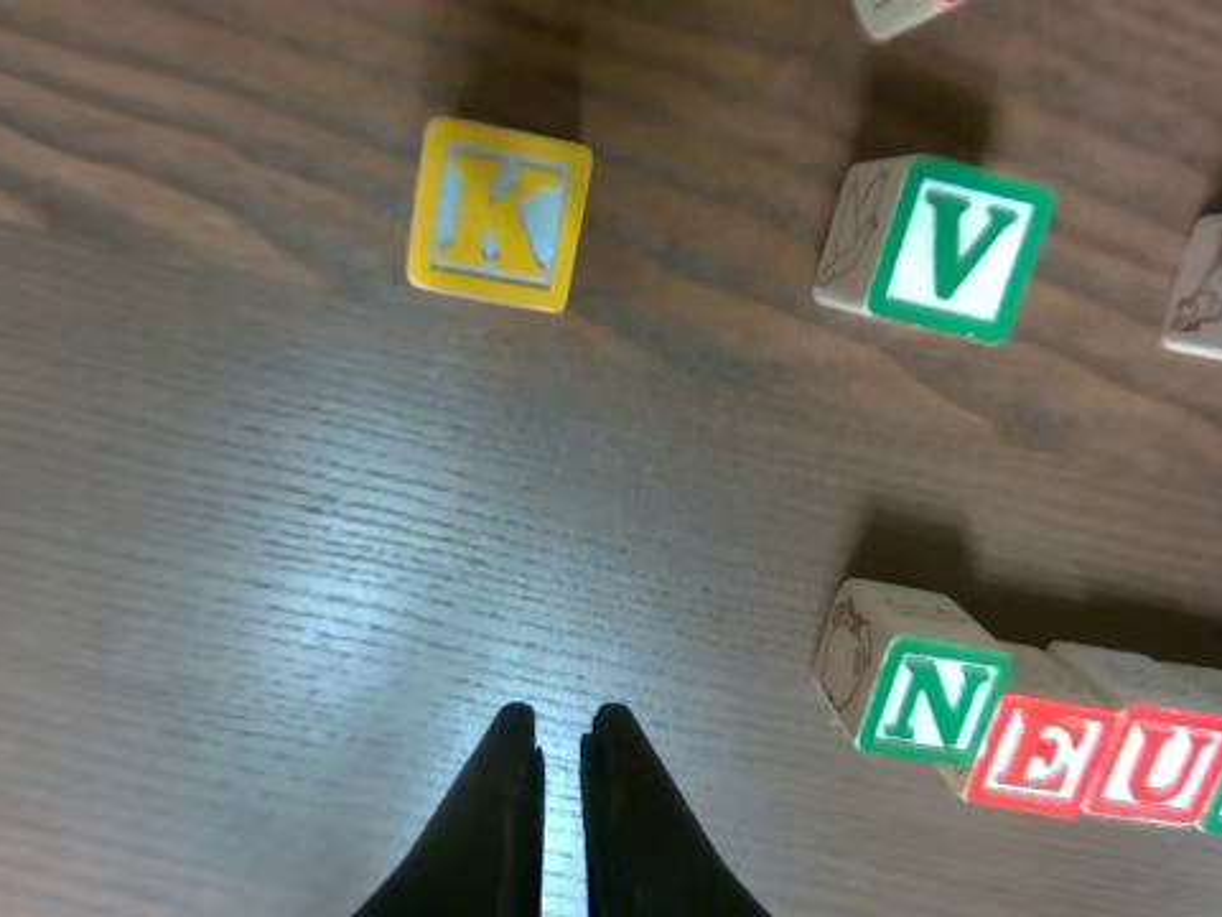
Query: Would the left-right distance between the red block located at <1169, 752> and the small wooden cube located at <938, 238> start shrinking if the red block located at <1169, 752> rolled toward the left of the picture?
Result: yes
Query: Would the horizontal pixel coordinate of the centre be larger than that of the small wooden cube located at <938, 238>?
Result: no
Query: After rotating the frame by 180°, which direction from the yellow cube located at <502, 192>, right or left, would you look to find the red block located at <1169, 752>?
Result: left
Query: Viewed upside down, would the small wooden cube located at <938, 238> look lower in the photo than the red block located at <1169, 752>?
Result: yes
